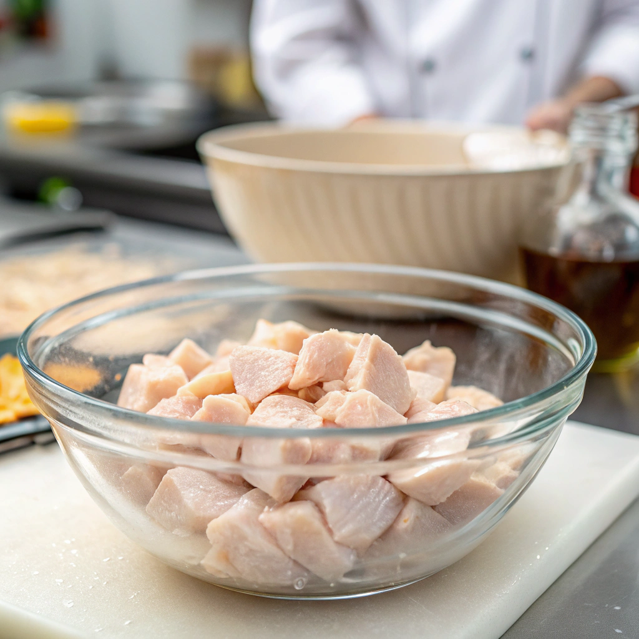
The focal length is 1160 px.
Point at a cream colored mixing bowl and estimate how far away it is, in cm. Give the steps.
Pixel: (382, 192)
Opposite edges: (213, 187), (548, 195)
Span in pixels = sqrt((548 - 213)^2 + (195 - 187)^2) = 335 px
True span: about 23.3 cm
Depth = focal length * true span / span in pixels = 1160 * 23.3 / 335 = 80.7 cm
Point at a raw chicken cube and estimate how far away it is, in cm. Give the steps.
Pixel: (356, 508)
Opposite edges: (296, 497), (397, 514)
Span in pixels = sqrt((397 - 296)^2 + (514 - 497)^2) = 102 px
True span: about 4.1 cm
Depth = focal length * true span / span in pixels = 1160 * 4.1 / 102 = 46.6 cm
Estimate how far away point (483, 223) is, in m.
0.791
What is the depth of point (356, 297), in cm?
70.6
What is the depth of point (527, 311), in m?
0.640
